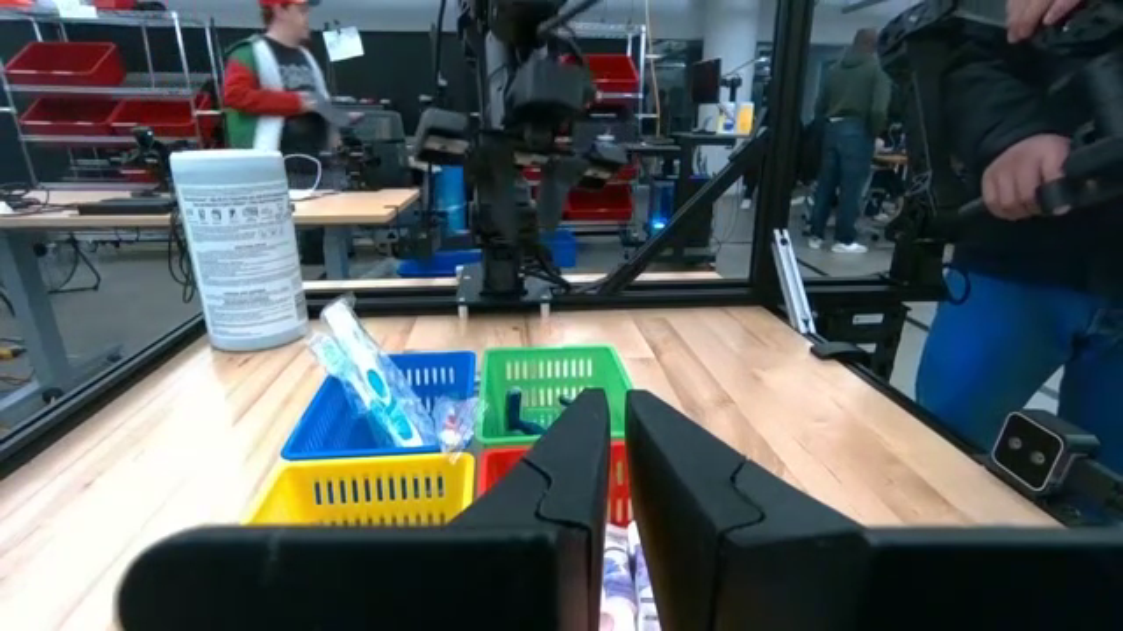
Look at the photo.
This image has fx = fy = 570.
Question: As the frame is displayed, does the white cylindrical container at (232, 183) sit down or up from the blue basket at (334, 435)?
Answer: up

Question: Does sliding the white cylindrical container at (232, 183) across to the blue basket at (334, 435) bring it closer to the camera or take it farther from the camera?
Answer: closer

